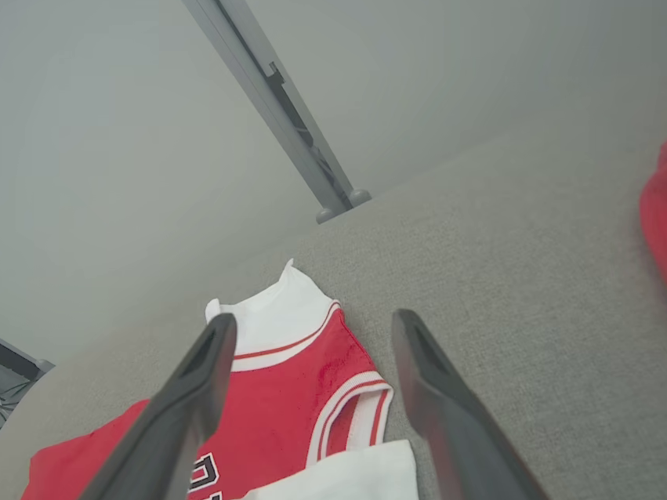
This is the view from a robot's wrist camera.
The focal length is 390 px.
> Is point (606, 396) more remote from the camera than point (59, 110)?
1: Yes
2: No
2
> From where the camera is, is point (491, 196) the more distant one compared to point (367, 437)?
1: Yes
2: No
1
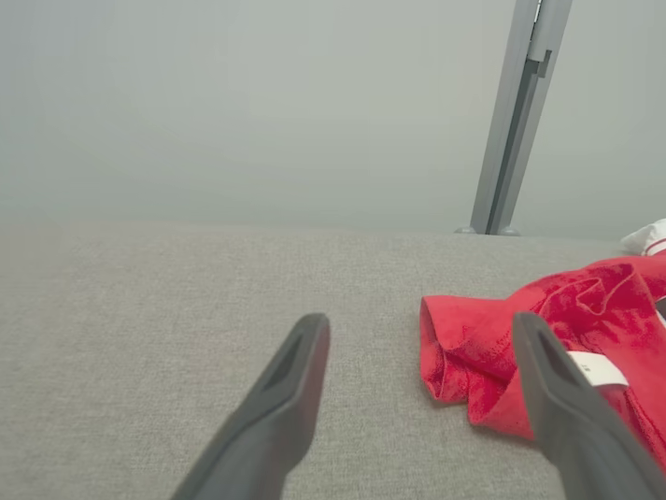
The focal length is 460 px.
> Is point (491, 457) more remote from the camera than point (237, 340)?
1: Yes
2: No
2
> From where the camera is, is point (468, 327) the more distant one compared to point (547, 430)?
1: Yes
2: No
1
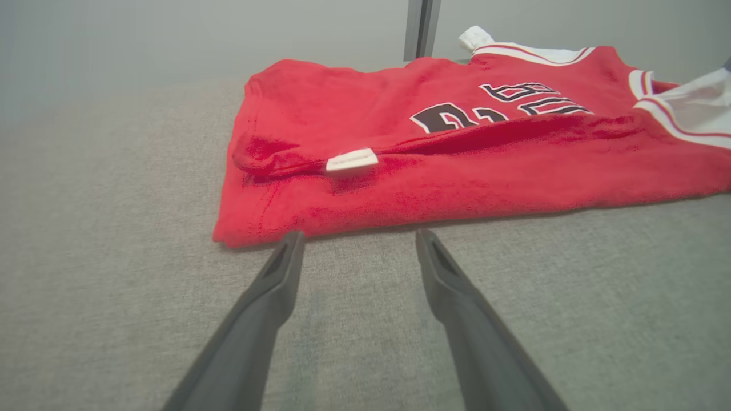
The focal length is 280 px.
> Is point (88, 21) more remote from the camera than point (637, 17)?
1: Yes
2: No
2
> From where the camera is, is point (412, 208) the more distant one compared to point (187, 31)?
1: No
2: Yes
1
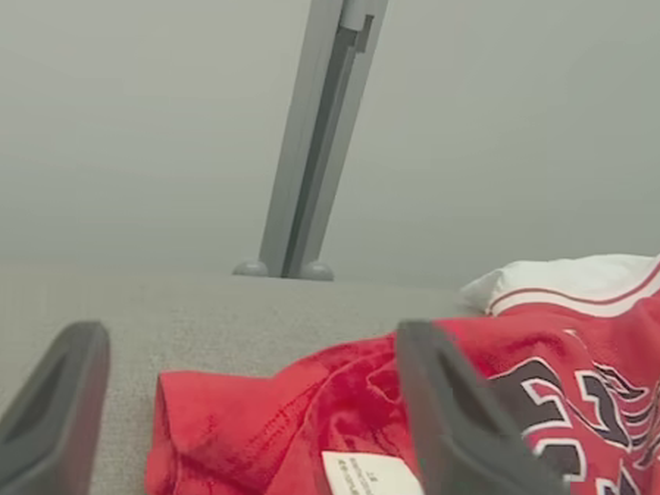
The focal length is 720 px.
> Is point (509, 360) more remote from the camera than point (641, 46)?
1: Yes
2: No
2
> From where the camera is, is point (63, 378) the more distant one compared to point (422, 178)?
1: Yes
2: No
2
